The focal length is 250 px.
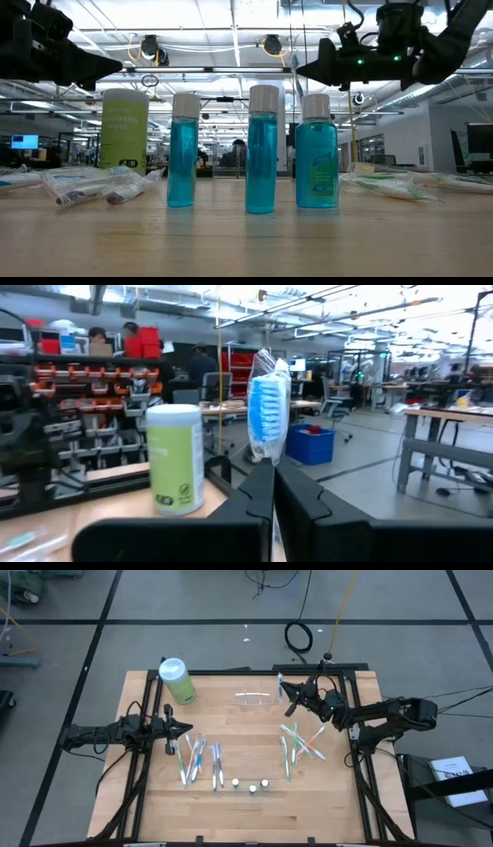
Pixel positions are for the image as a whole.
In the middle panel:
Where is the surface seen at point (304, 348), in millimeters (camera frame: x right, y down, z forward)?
(1259, -1705, 5569)

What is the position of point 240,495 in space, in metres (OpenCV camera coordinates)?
(-0.002, 0.020, 0.070)

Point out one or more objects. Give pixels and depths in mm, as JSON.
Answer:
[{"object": "wrapped toothbrush", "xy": [267, 408], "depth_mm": 98}]

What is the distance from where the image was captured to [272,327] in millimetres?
5406

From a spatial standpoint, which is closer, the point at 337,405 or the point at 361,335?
the point at 337,405

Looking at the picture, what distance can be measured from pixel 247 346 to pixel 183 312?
1.47 meters

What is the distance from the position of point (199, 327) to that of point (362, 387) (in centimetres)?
381.9

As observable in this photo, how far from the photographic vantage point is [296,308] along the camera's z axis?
17.428 ft

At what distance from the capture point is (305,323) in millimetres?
5408

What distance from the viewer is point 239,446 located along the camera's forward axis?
11.851 feet

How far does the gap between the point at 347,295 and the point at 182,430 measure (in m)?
5.56

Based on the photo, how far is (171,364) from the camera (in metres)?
2.21

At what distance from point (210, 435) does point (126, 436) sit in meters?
1.61

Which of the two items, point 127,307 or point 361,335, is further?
point 361,335

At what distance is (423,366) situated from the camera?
5.04 m

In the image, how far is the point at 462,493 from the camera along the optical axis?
7.802 feet

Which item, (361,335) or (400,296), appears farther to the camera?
(361,335)

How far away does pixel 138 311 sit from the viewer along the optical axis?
4707mm
